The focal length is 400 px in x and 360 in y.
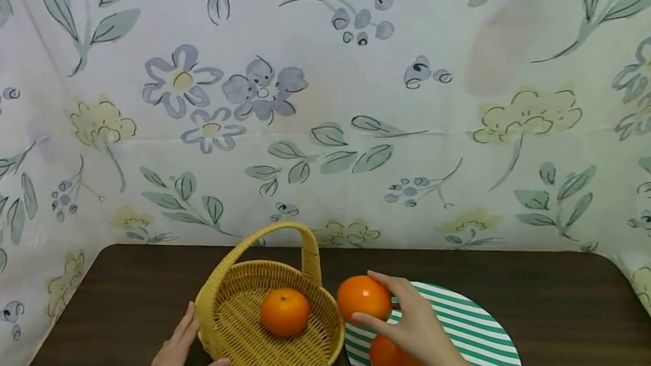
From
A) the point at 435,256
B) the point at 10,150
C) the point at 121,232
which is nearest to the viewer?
the point at 10,150

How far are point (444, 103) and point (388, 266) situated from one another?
1.426ft

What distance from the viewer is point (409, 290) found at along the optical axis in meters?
0.554

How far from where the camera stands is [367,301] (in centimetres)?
57.2

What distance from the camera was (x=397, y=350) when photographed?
1.855 ft

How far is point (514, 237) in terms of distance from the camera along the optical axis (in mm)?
801

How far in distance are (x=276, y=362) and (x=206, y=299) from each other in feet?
0.700

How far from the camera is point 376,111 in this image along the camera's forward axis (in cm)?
57.3

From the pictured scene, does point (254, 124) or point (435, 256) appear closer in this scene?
point (254, 124)

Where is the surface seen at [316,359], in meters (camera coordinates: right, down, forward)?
(-0.016, 0.294, 0.619)

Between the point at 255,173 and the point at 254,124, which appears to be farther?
the point at 255,173

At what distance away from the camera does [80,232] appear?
2.318ft

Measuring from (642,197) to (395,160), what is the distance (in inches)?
16.50

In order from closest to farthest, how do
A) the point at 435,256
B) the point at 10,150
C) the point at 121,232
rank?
the point at 10,150
the point at 121,232
the point at 435,256

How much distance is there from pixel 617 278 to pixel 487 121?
46.9 centimetres

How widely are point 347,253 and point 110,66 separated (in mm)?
639

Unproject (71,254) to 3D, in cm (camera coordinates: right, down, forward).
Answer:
(-45.9, 14.6, 67.6)

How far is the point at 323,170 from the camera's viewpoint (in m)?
0.653

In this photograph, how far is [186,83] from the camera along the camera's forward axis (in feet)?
1.702

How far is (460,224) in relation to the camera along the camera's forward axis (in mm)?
760

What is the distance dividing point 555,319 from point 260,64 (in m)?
0.667

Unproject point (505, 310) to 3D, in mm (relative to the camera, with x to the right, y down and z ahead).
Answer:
(303, 242, 750)
